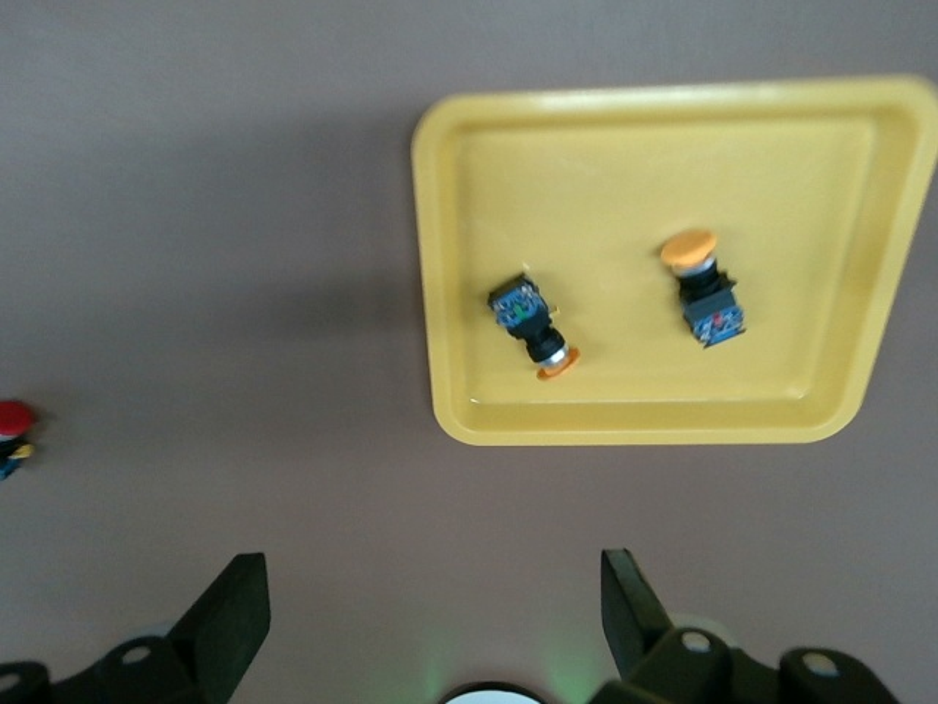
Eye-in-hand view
Query: Which side should I shove the orange-yellow cap at 689,248 from, right or left, so it slides out of the frame across the closer side edge?
(1) left
(2) right
Result: (1) left
Query: Viewed in portrait after a clockwise quarter-turn, does the orange-yellow cap at 689,248 lie toward the bottom or top?
(1) bottom
(2) top
Result: (1) bottom
